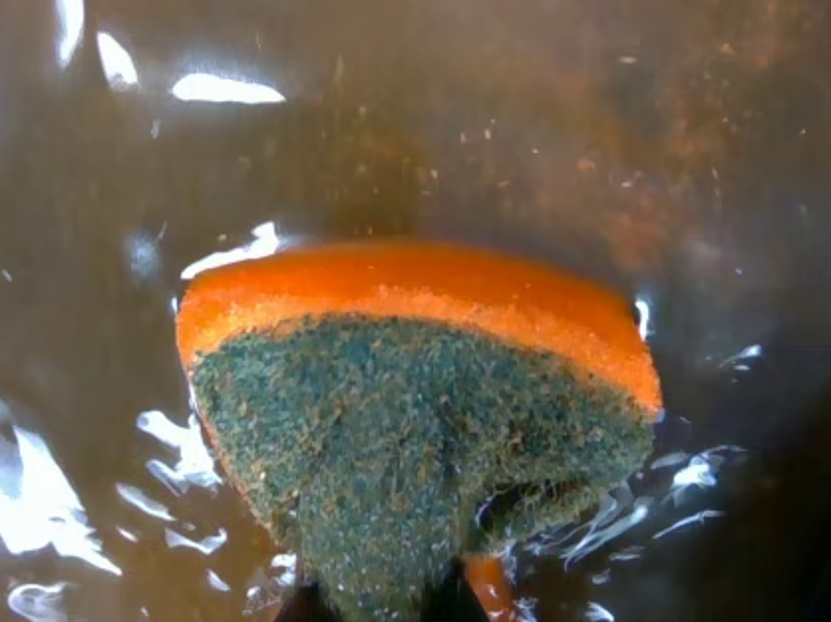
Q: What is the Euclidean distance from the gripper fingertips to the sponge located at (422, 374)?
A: 3.8 cm
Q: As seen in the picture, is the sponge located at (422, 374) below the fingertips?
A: no
